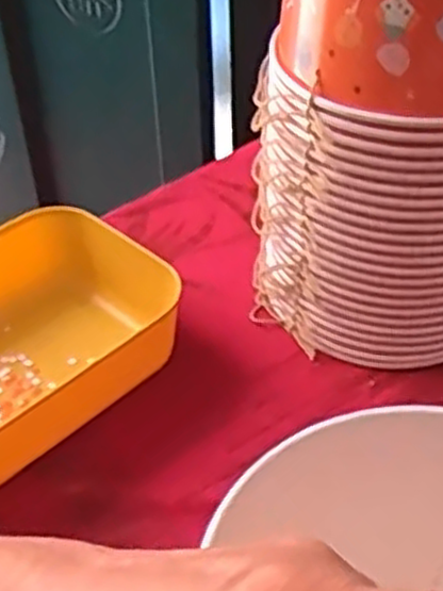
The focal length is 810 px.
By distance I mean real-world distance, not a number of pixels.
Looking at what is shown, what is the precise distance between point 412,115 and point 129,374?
21.3 centimetres

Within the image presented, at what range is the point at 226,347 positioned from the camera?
539 millimetres

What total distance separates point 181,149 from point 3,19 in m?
0.215

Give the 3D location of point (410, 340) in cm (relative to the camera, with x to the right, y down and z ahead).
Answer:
(11.9, 2.8, 50.9)

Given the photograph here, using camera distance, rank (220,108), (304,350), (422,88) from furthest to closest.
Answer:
(220,108) → (304,350) → (422,88)

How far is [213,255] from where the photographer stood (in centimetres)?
61.3

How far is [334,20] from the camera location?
401 mm

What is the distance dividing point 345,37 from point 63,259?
9.89 inches

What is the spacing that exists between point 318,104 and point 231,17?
0.334 meters

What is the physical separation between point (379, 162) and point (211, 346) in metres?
0.178

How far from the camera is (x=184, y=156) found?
75.6 centimetres

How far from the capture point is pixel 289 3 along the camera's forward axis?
434 millimetres

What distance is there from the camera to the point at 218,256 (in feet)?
2.011

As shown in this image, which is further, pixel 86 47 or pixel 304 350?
pixel 86 47

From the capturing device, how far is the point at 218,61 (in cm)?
72.9

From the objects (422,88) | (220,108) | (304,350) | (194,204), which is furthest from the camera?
(220,108)

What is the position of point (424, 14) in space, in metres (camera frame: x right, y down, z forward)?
(0.094, -0.129, 0.375)

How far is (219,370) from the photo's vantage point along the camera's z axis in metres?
0.529

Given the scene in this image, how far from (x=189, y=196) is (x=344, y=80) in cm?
27.3

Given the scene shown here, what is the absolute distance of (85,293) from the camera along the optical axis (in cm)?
56.5

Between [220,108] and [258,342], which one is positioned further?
[220,108]

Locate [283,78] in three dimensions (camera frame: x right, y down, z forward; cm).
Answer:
(3.5, -12.0, 45.3)

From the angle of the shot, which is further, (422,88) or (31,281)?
(31,281)
